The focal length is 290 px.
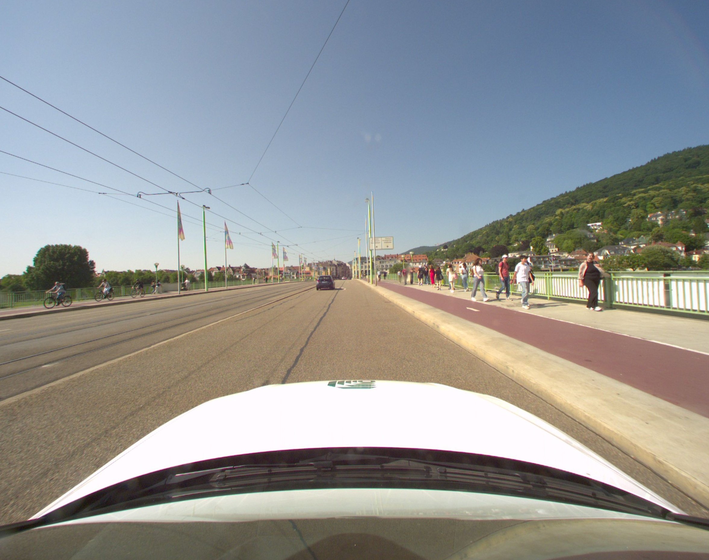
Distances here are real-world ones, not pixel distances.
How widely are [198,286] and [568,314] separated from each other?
4584cm

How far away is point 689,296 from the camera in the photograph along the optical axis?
264 inches

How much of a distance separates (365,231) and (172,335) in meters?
31.9

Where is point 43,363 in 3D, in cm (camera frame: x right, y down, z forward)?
(-566, 148, 521)

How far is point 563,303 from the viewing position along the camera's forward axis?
9.85 m

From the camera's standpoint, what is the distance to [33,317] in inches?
573

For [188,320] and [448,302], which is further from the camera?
[448,302]

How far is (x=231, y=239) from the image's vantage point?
42.4 meters

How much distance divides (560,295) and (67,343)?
14.7 metres

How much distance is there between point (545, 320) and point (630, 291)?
3.23m

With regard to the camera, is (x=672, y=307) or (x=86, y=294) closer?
(x=672, y=307)

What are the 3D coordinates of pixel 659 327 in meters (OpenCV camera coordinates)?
(5.89, 0.90, 5.84)

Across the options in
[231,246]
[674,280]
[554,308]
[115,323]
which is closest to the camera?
[674,280]

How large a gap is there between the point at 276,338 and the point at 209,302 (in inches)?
474

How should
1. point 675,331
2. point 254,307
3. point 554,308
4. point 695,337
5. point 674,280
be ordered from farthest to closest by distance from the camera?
point 254,307
point 554,308
point 674,280
point 675,331
point 695,337

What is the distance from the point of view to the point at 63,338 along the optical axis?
7.53 meters

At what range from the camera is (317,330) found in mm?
7826

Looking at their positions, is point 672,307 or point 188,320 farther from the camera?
point 188,320

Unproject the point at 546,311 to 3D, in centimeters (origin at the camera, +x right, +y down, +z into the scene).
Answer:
(527, 84, 822)

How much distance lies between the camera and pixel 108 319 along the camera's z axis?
1131 cm

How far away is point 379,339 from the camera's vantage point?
21.9ft

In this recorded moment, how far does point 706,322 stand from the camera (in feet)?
20.0

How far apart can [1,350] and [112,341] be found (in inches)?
80.3
